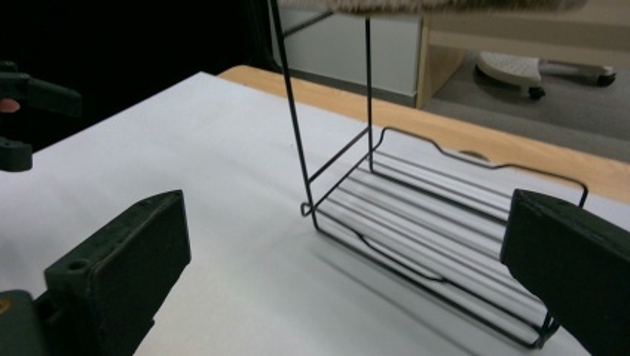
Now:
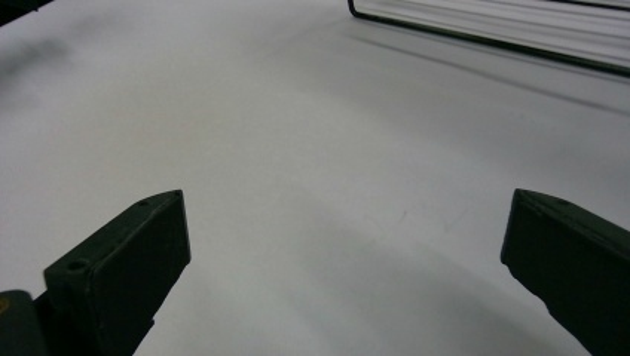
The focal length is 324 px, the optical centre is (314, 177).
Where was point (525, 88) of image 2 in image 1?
[440, 336]
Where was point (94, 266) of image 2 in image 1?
on the gripper
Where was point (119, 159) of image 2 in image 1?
out of view
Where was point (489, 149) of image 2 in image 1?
out of view
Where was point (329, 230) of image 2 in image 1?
out of view
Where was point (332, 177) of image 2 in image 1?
out of view
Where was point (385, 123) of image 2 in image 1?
out of view
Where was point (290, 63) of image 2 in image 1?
[265, 277]
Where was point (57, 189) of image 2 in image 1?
out of view
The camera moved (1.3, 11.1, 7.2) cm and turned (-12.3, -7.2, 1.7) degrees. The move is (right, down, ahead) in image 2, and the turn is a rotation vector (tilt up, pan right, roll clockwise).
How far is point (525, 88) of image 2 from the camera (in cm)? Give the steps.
Match in image 1: (440, 336)
Lens distortion: small
With the camera's turn undone = (440, 336) rotated by (12.3, 7.2, -1.7) degrees = (481, 259)
Disparity in y = 259 - 88 = 171 px
Pixels from centre = 259 - 177 = 82 px
Depth = (focal length * move down - pixels from centre * move ahead) / disparity = (324 * 11.1 - 82 * 7.2) / 171 = (3596.4 - 590.4) / 171 = 3006 / 171 = 17.6 cm
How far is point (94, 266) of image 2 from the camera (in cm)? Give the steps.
Match in image 1: it moves with the camera, so can't triangulate
Depth by eye ≈ 5.7 cm
